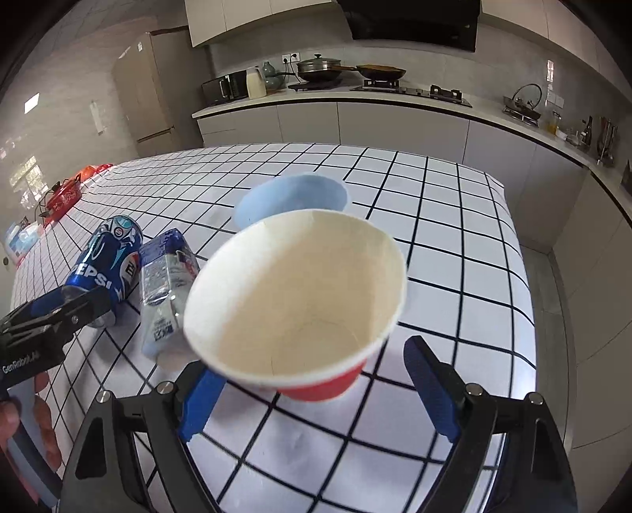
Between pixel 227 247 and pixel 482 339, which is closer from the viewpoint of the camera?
pixel 227 247

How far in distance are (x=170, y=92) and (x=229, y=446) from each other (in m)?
2.373

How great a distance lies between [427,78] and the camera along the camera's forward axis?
46.70 inches

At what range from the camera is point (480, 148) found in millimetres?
1002

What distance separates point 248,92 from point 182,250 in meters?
1.785

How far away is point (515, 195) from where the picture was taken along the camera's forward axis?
1.067 metres

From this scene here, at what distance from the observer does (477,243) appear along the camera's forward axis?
0.606 feet

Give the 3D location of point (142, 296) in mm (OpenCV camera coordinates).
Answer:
(-104, 15, 116)

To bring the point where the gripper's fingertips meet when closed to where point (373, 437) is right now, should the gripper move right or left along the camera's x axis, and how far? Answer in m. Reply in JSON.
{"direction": "right", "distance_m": 0.028}

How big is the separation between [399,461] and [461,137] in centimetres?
145.5

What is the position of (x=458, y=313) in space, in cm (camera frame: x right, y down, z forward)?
(9.6, 2.8, 14.5)

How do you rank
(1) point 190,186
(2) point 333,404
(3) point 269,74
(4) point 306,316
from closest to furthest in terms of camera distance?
1. (2) point 333,404
2. (4) point 306,316
3. (1) point 190,186
4. (3) point 269,74

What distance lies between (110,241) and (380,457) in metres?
0.269

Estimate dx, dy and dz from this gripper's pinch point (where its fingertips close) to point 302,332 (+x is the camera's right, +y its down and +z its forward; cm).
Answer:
(-1.1, 0.0, 1.3)

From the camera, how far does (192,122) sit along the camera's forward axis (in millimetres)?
1686

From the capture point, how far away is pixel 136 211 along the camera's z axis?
0.309 meters

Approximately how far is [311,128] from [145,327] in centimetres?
159.8

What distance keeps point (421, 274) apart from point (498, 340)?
0.253 ft

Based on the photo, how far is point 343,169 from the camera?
28.9cm

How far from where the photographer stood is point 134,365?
0.138 meters

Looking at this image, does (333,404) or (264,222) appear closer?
(264,222)

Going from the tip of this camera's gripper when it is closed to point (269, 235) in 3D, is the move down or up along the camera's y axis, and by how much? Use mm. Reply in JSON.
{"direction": "up", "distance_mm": 51}

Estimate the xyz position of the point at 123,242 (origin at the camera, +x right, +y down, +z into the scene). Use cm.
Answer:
(-19.0, -2.8, 17.9)

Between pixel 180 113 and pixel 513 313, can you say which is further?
pixel 180 113

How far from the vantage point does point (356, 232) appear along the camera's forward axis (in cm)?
9.2

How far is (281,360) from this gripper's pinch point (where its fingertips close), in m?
0.026

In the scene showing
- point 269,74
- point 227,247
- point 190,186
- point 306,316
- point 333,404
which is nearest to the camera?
point 227,247
